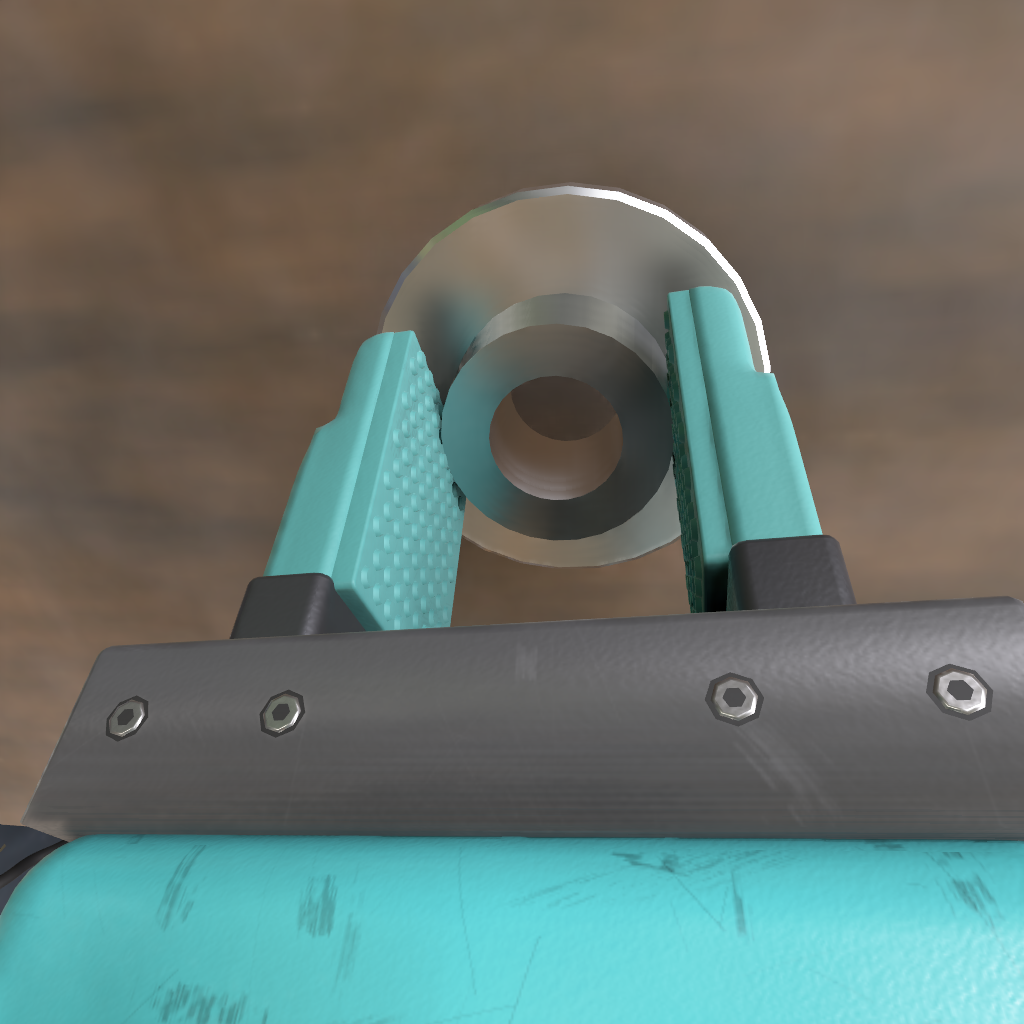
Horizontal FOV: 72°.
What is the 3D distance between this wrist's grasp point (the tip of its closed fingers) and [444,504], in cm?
2.9

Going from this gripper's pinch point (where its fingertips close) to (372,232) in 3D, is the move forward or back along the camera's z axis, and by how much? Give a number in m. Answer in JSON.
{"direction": "forward", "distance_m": 0.033}

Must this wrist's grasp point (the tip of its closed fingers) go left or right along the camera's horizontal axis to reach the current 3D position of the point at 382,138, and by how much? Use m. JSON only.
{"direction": "left", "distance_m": 0.036}

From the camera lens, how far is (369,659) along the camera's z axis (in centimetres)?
7.1

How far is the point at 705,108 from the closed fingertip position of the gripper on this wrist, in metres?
0.069

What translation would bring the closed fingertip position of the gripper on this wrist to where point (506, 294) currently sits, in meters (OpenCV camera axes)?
(-0.009, -0.019, 0.002)

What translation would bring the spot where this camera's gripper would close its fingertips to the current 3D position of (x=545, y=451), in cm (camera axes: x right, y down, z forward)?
(-0.1, 0.9, 1.9)

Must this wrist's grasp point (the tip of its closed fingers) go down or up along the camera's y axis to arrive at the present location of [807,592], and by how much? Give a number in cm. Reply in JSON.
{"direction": "down", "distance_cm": 3.0}

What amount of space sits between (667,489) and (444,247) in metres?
0.065

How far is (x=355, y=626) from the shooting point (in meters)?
0.093

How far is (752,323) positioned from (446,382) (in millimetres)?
59

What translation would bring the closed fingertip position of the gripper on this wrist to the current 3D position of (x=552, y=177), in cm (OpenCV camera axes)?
(0.1, -5.1, 2.2)

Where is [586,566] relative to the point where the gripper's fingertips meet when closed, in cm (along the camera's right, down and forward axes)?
(0.9, 3.4, 2.9)

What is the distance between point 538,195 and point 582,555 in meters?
0.075

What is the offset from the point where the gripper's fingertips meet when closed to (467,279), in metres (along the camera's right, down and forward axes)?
(-0.016, -0.022, 0.002)

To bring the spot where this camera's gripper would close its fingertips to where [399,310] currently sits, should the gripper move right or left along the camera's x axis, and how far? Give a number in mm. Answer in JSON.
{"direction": "left", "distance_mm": 30}

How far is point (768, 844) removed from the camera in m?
0.055

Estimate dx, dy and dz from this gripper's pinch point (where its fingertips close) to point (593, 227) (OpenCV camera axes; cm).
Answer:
(0.7, -2.9, -0.6)

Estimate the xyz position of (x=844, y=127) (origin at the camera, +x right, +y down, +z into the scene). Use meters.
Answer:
(0.067, -0.077, 0.140)

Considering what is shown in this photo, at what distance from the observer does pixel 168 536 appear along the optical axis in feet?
0.700
